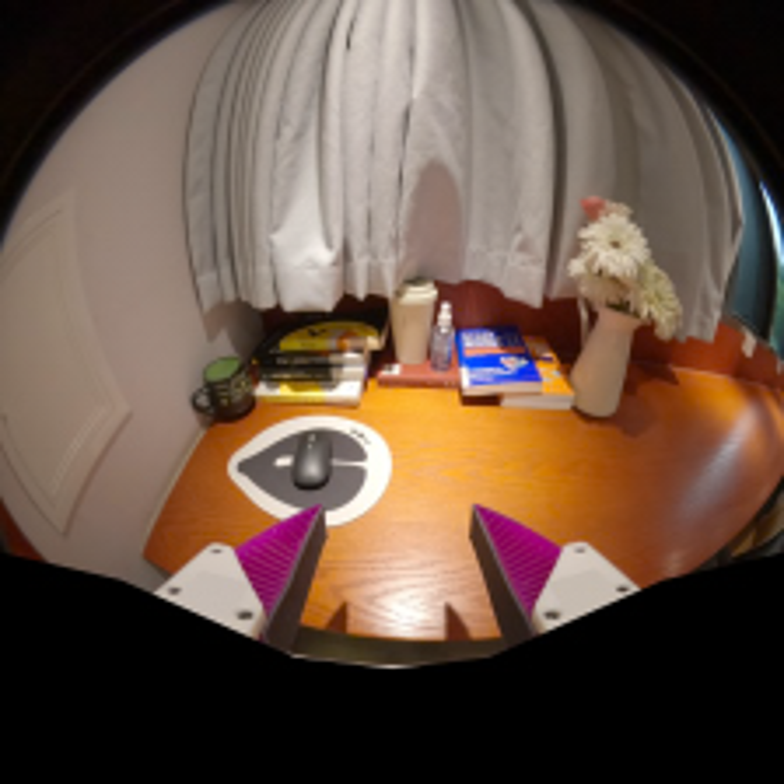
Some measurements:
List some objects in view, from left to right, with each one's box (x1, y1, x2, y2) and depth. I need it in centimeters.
- dark green mug: [192, 357, 256, 420], 49.2 cm
- white and gray mouse pad: [228, 416, 392, 525], 44.0 cm
- black computer mouse: [290, 430, 332, 490], 43.3 cm
- red book: [378, 354, 458, 388], 58.8 cm
- beige tumbler: [392, 280, 438, 364], 51.8 cm
- clear spray bottle: [430, 301, 455, 371], 54.3 cm
- blue book: [455, 326, 542, 396], 56.8 cm
- orange book: [500, 336, 574, 410], 51.2 cm
- white flower: [567, 256, 588, 280], 39.0 cm
- white flower vase: [570, 308, 640, 416], 46.4 cm
- white flower: [578, 214, 651, 280], 30.9 cm
- white flower: [578, 273, 626, 308], 36.6 cm

